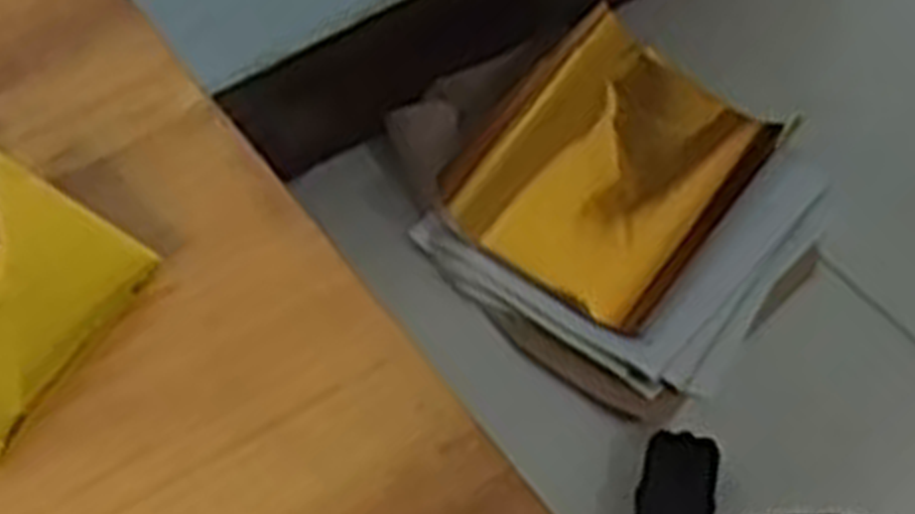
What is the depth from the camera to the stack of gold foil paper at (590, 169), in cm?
114.6
